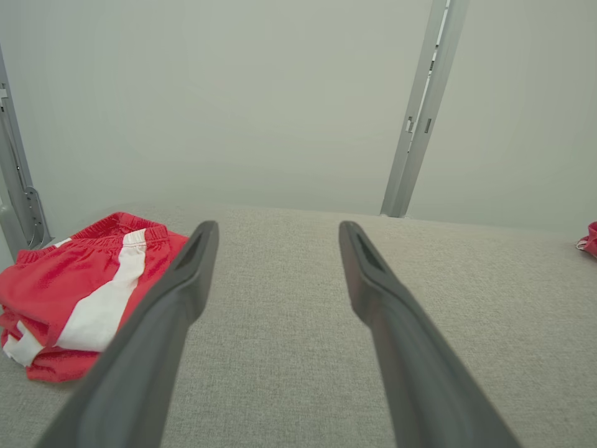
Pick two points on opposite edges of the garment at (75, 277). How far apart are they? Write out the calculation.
Actual size ≈ 18.4 cm
Edges: (13, 358), (126, 213)
Size in the image = √((126 - 13)² + (358 - 213)²) = 184 px
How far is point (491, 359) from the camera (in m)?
0.258
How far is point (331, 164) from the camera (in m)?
0.776
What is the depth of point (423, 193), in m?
0.806
